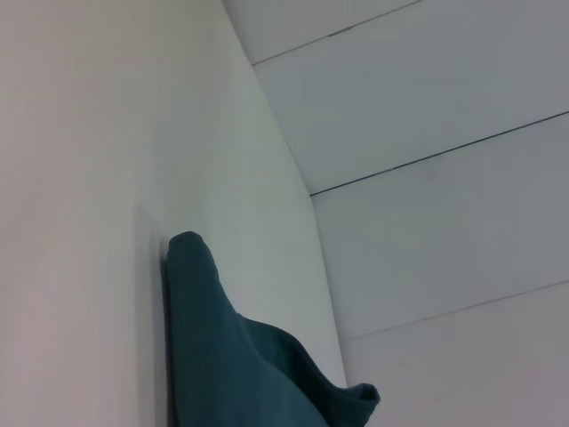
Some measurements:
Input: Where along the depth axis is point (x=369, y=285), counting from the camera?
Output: Roughly 42.2 inches
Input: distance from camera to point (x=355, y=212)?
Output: Roughly 46.7 inches
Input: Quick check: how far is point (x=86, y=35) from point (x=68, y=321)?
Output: Roughly 7.9 inches
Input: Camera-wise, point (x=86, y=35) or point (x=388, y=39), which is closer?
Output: Point (x=86, y=35)
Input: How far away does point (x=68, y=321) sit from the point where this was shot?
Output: Roughly 9.6 inches
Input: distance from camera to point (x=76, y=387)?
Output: Roughly 9.3 inches
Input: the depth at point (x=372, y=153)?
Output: Roughly 45.8 inches
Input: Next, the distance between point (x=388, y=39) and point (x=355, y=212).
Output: Roughly 14.9 inches
